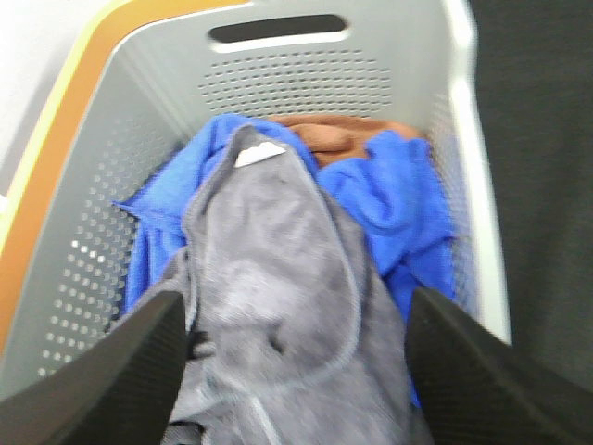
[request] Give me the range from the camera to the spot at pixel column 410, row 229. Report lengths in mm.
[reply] 327 millimetres
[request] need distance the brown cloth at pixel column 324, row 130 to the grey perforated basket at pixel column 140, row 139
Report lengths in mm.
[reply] 163 millimetres
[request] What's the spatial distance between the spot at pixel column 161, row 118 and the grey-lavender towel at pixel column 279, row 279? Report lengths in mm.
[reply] 202 millimetres
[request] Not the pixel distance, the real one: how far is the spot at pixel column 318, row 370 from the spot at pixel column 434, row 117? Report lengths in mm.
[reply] 207 millimetres
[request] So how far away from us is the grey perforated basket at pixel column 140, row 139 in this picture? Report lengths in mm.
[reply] 382 millimetres
